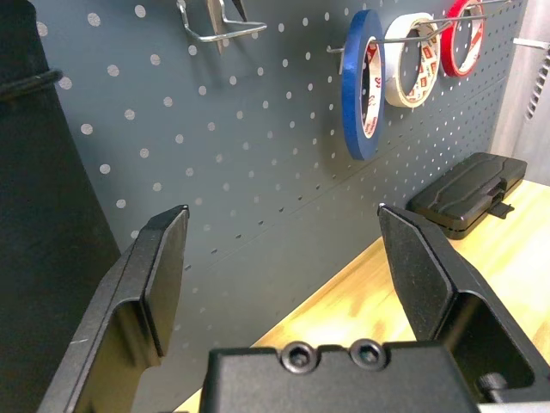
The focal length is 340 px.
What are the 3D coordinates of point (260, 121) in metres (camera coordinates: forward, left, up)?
(0.244, 0.009, 0.062)

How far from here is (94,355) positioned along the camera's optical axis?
63 millimetres

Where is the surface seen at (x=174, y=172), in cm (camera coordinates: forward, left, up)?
(21.2, 6.2, 2.2)

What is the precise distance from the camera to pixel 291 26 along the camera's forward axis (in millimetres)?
232

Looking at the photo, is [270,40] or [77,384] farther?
[270,40]

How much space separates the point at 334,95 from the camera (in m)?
0.287

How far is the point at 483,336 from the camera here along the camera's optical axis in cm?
7.7

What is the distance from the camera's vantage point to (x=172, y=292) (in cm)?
10.0

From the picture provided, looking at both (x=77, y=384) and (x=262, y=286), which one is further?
(x=262, y=286)

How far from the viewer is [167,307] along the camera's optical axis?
93 millimetres

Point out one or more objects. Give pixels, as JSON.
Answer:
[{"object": "blue tape ring", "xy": [359, 82]}]

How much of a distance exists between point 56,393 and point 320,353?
0.047 m

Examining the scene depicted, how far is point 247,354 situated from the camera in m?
0.060

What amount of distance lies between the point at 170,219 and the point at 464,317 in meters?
0.087

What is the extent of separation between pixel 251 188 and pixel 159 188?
74mm

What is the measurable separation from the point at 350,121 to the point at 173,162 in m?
0.141

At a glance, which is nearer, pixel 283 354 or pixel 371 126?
pixel 283 354
